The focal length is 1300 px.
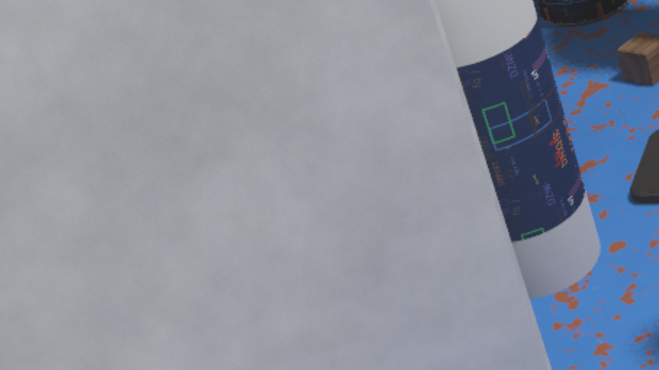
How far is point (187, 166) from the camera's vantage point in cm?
55.0

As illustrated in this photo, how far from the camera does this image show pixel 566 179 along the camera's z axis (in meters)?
0.70

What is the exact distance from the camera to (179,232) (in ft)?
1.84

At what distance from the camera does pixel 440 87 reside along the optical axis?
1.870 feet

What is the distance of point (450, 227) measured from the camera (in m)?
0.60

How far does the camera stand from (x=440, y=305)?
0.62m

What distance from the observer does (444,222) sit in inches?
23.55

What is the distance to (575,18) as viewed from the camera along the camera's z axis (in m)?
0.99
